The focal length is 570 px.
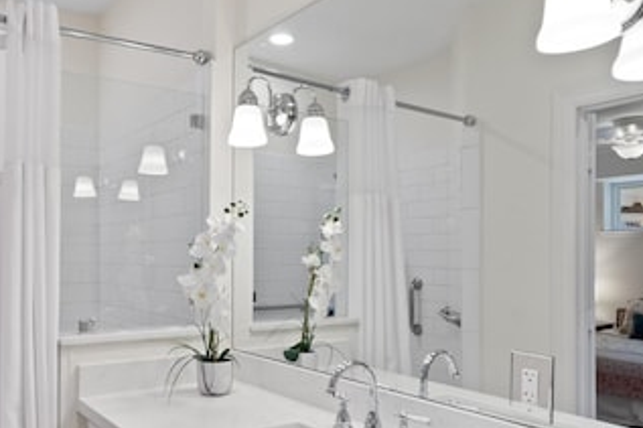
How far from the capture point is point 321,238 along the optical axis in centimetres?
183

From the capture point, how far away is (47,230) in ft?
5.52

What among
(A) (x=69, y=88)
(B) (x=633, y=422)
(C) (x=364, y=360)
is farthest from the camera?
(A) (x=69, y=88)

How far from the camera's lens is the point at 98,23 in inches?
126

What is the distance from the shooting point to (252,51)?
206 cm

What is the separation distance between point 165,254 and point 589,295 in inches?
57.2

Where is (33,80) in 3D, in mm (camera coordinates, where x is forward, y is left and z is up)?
(1707, 901, 415)

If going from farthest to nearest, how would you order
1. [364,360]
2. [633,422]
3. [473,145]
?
1. [364,360]
2. [473,145]
3. [633,422]

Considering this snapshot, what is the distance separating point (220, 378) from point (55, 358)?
0.51 m

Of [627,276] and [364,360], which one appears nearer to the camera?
[627,276]

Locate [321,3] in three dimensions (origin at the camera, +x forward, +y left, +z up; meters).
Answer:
(1.78, 0.01, 0.63)

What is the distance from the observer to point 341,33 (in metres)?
1.74

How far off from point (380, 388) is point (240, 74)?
1.22 meters

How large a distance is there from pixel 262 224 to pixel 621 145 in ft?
3.86

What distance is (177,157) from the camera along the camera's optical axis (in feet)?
7.10

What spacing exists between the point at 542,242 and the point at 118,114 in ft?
5.25

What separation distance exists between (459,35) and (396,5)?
242 millimetres

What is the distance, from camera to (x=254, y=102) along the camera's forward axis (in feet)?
6.54

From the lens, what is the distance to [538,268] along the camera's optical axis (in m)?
1.24

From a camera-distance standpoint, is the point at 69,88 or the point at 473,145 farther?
the point at 69,88

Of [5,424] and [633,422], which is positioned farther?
[5,424]

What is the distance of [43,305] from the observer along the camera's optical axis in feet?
5.38

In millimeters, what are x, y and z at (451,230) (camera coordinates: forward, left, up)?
(1421, -300, -43)
